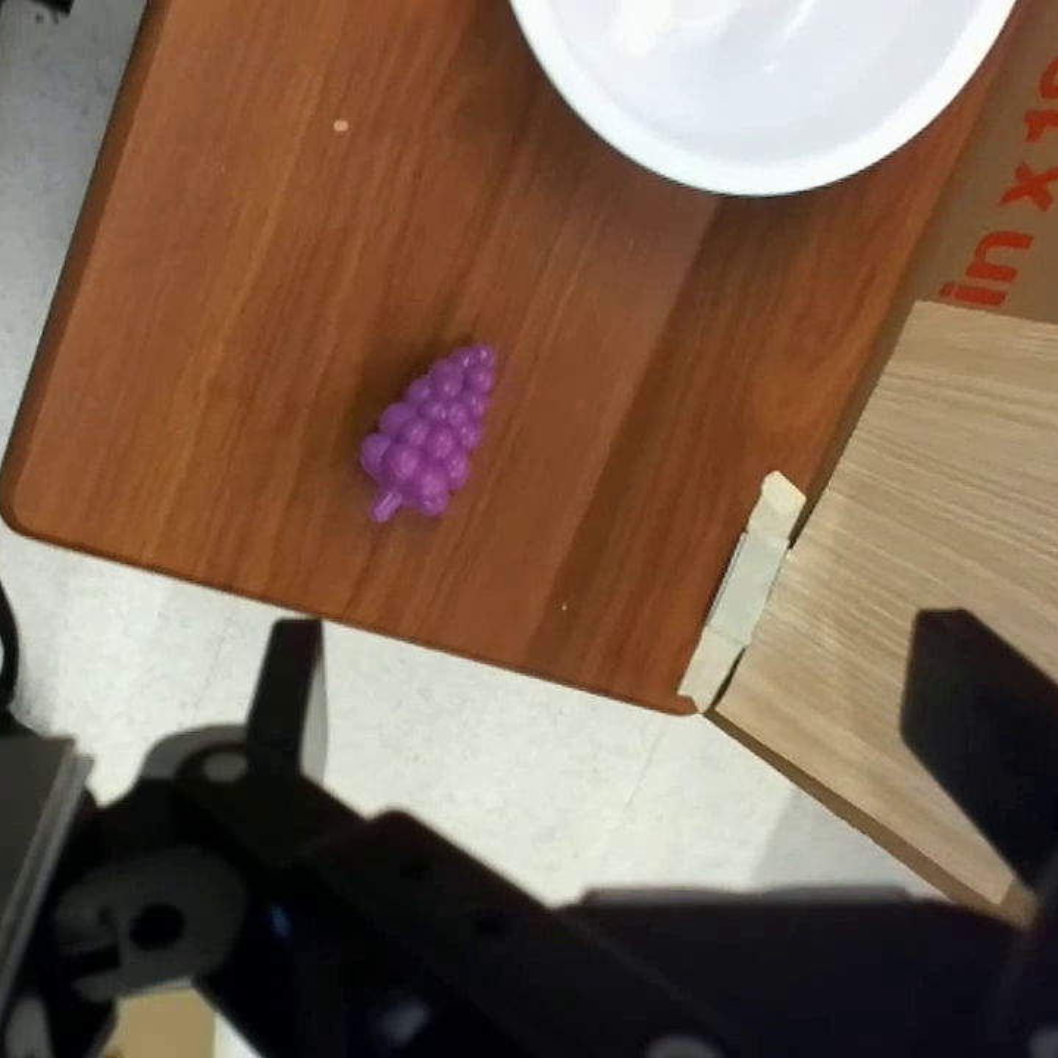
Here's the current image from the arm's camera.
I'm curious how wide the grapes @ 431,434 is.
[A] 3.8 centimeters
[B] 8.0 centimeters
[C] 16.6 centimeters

A

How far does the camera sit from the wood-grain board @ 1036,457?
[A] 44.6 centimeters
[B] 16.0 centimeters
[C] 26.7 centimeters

A

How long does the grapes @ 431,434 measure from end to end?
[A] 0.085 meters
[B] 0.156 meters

A

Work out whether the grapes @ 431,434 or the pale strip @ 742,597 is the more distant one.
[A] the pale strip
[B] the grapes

A

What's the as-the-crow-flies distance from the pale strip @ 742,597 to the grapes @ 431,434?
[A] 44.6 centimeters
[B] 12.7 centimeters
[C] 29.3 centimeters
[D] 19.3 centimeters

D

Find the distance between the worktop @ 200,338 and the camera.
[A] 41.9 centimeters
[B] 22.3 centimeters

A

